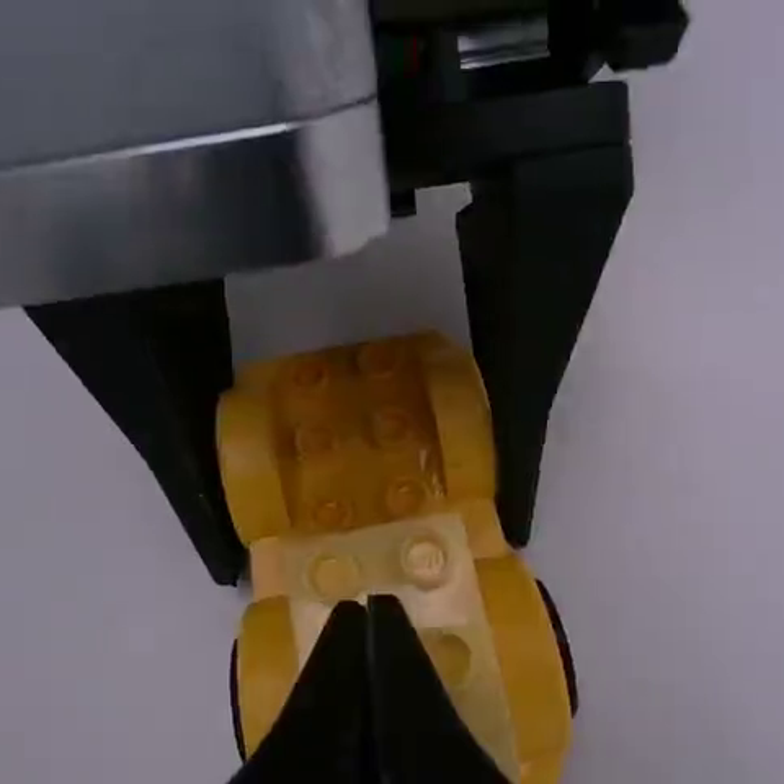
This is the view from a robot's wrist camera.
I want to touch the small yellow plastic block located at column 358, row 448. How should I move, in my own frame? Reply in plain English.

The displacement from the fingertips to the small yellow plastic block located at column 358, row 448 in the end-effector frame is 0.1 inches to the left, 0.3 inches up and 1.6 inches forward.

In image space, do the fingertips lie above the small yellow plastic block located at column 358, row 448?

No.

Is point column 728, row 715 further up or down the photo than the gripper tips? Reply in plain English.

Point column 728, row 715 is further down in the photo.

